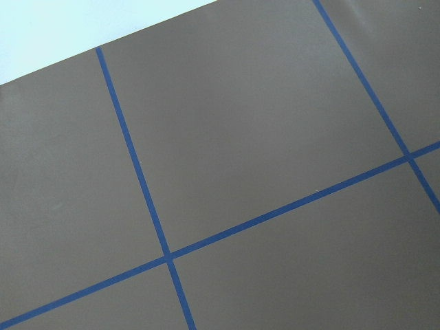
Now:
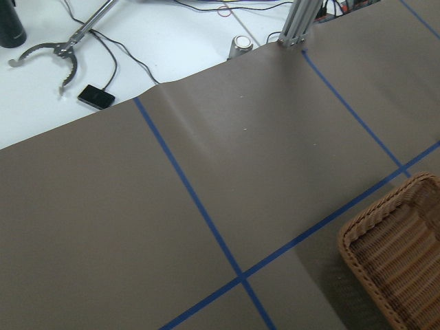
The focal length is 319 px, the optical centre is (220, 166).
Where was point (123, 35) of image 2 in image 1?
out of view
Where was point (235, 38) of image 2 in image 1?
out of view
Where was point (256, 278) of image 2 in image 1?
[419, 162]
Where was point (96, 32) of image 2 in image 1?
out of view
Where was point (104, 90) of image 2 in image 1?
out of view
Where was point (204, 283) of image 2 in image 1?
[363, 159]
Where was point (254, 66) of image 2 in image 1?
out of view
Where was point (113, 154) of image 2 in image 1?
[274, 28]
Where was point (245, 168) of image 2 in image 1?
[416, 51]
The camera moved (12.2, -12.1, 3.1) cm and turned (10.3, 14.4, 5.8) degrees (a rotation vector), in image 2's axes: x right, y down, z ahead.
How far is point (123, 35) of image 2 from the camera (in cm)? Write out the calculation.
Match in image 1: out of view, so can't triangulate
Estimated depth ≈ 84.1 cm
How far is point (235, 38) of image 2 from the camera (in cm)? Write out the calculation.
Match in image 1: out of view, so can't triangulate
Estimated depth ≈ 82.7 cm
